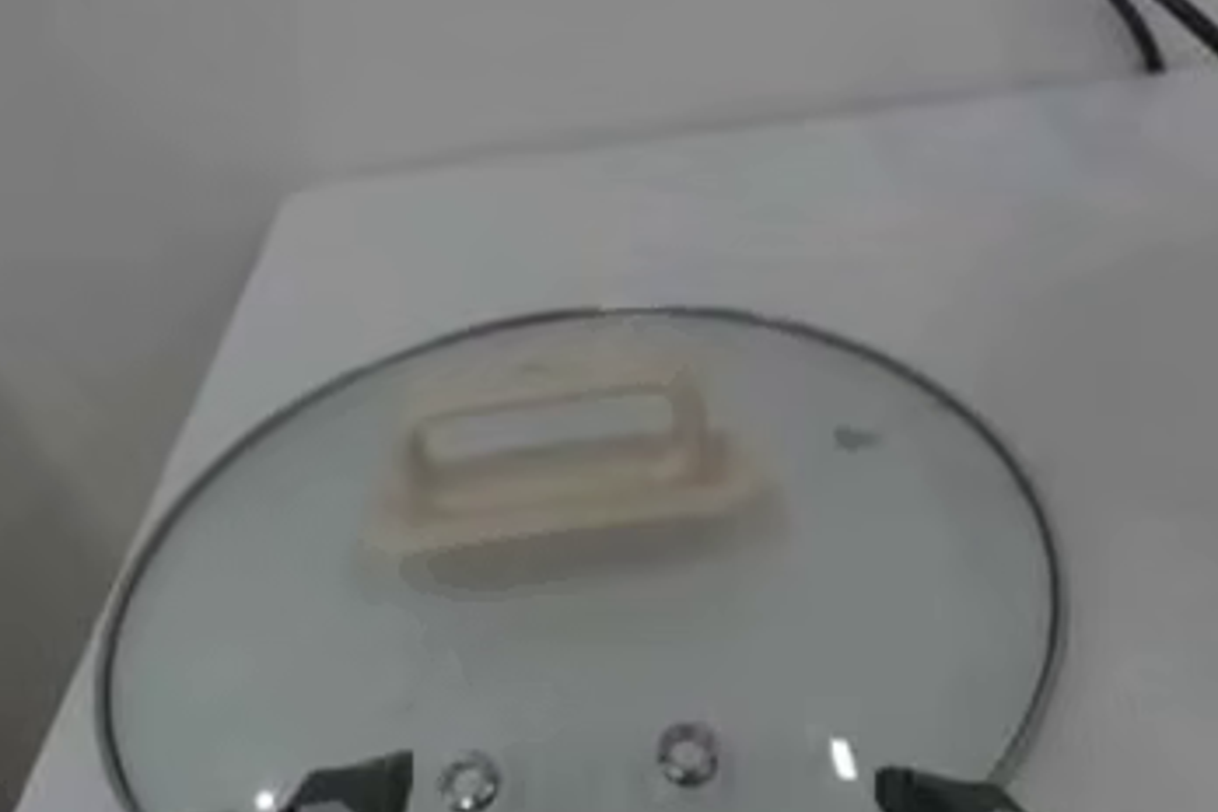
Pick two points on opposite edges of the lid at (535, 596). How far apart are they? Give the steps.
Physical size ~ 28.0 cm
Endpoints: (117, 596), (1058, 596)
Size in pixels = 1058 - 117 = 941 px
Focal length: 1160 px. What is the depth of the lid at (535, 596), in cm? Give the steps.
Depth = focal length * physical size / size in pixels = 1160 * 28.0 / 941 = 34.5 cm
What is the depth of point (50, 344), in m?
0.654
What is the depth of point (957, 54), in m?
0.581
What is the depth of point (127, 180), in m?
0.598
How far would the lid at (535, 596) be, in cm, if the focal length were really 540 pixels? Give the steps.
Depth = focal length * physical size / size in pixels = 540 * 28.0 / 941 = 16.1 cm
